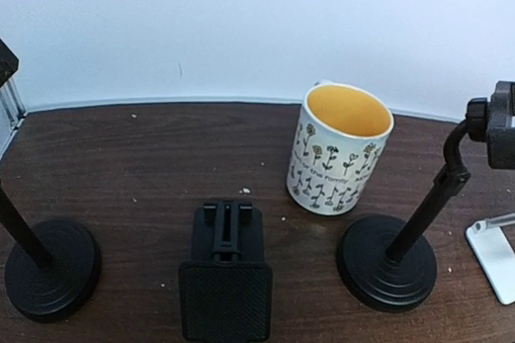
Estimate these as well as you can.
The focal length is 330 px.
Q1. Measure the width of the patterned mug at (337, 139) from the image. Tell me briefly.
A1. Around 83 mm across.

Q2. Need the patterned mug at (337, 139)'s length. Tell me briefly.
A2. I'd put the patterned mug at (337, 139) at 139 mm.

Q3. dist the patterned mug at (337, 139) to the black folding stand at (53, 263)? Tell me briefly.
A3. 292 mm

